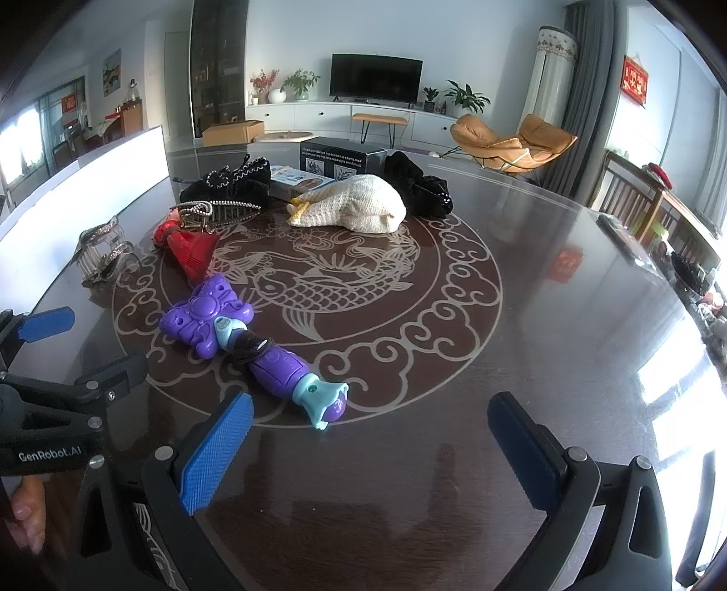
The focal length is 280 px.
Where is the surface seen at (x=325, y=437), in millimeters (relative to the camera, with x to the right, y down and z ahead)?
(-20, 59, 123)

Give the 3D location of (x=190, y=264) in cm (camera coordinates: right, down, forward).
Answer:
(-12.6, -3.5, 17.0)

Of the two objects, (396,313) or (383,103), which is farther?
(383,103)

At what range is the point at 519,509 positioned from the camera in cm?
9.9

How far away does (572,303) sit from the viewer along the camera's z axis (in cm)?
21.1

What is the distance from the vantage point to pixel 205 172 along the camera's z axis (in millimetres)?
352

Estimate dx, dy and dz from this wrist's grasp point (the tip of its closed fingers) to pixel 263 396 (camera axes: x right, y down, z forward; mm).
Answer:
(-54, 7, 4)

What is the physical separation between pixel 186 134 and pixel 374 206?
3.858 metres

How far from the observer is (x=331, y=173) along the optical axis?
28.0 cm

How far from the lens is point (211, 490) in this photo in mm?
65

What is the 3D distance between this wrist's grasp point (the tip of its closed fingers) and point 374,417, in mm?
15

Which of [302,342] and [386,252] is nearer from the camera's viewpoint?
[302,342]

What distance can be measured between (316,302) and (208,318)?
7.0cm

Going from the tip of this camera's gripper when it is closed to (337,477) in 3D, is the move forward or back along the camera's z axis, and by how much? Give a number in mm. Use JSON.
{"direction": "back", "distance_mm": 19}

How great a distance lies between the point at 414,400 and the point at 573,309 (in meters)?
0.182

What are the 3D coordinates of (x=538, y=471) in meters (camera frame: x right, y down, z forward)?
(0.052, 0.048, 0.063)

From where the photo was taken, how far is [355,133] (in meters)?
2.255

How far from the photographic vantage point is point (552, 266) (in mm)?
250

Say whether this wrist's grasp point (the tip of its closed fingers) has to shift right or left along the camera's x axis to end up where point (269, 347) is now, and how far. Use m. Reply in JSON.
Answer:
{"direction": "left", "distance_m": 0.048}

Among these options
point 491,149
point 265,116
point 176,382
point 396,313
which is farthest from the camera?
point 265,116

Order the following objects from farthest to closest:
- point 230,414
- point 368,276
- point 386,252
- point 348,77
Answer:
1. point 348,77
2. point 386,252
3. point 368,276
4. point 230,414

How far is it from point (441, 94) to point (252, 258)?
2782 millimetres

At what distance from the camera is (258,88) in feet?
6.727

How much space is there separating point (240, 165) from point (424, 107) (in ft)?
8.321

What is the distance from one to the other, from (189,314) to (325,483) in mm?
118

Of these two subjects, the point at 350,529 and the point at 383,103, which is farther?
the point at 383,103

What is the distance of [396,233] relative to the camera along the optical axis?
0.249 m
